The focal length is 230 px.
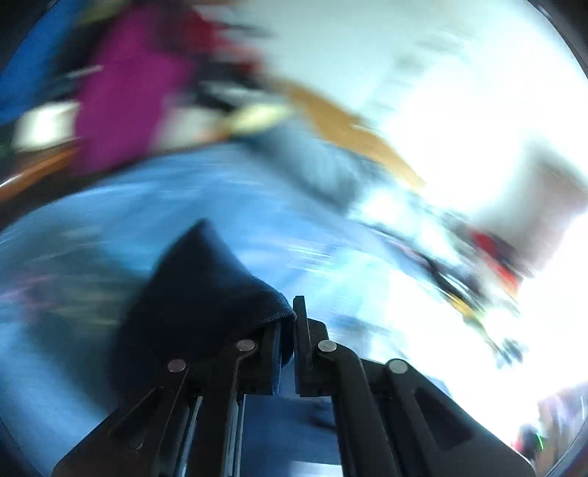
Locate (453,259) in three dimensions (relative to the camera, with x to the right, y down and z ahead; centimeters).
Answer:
(137.4, 11.2, 161.5)

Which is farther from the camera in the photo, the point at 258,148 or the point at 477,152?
the point at 477,152

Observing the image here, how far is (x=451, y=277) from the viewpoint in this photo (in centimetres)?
148.5

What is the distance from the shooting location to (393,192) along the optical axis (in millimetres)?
1235

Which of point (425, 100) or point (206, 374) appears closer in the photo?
point (206, 374)

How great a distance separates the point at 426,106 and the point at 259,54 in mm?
1432

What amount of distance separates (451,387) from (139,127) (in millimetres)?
1410

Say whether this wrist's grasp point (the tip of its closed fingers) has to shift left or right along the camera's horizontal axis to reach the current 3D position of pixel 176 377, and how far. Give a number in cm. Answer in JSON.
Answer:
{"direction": "left", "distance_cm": 3.9}

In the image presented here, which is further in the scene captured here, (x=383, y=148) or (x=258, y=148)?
(x=383, y=148)

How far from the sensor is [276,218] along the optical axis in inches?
25.68

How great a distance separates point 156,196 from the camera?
0.40 meters

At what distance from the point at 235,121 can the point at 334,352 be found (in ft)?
4.40

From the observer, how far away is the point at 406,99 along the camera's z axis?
1.42 meters

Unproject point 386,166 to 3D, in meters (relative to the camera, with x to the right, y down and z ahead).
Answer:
(0.768, -0.662, 1.709)

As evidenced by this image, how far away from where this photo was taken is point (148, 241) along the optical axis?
308mm

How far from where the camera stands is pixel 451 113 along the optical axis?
1397 mm

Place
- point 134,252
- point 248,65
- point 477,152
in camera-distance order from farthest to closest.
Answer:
point 477,152
point 248,65
point 134,252

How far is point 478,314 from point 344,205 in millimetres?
1563

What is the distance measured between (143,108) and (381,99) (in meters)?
1.67

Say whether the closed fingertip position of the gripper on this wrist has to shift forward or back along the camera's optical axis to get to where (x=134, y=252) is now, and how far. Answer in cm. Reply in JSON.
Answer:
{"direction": "forward", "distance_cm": 14.5}

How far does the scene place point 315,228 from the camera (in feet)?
2.55

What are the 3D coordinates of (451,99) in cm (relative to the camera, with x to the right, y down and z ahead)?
(139.4, -129.8, 132.4)

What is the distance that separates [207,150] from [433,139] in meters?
1.82

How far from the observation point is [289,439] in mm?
193

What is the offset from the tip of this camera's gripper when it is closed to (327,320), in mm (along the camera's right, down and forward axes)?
(67, 113, 307)

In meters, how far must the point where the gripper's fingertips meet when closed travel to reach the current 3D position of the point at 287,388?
0.19

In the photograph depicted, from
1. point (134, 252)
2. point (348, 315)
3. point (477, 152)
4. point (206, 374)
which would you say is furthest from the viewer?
point (477, 152)
